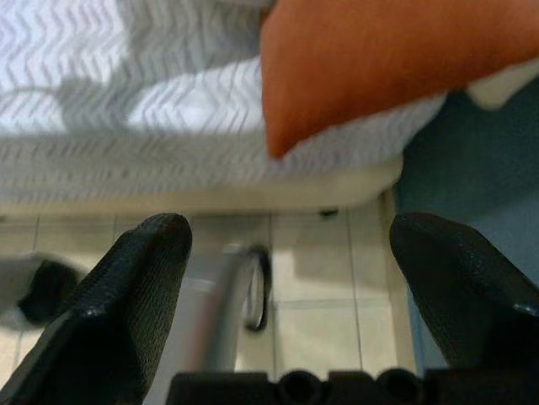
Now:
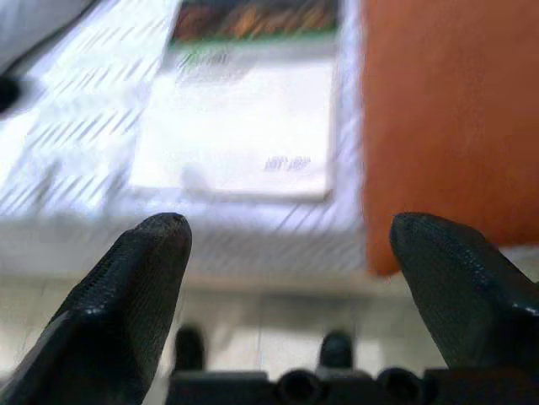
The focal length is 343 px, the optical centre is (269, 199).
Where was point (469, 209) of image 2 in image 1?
[320, 82]
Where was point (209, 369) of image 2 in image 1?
hidden
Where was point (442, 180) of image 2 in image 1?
[306, 64]
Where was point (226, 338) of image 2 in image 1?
hidden
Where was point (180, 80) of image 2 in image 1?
out of view
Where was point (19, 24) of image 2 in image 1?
out of view
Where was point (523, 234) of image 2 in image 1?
[348, 94]
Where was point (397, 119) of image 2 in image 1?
[281, 28]
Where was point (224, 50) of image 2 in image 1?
out of view
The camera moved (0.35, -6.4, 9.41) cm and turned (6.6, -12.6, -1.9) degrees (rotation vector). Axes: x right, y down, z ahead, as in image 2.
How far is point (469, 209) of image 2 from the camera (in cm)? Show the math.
Match in image 1: (320, 82)
Lens distortion: small
With the camera's turn undone = (320, 82) rotated by (-6.6, 12.6, 1.9) degrees = (401, 122)
Shift in y = 122 − 209 = -87 px
Pixels from centre = 122 − 199 = -77 px
Depth = (focal length × move down − pixels from centre × move ahead) ÷ shift = (343 × (-6.4) − (-77) × 9.41) ÷ (-87) = (-2195.2 − (-724.57)) ÷ (-87) = -1470.63 ÷ (-87) = 16.9 cm
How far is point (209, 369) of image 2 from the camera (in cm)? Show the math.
Match in image 1: hidden, so can't triangulate
Estimated depth ≈ 69.0 cm
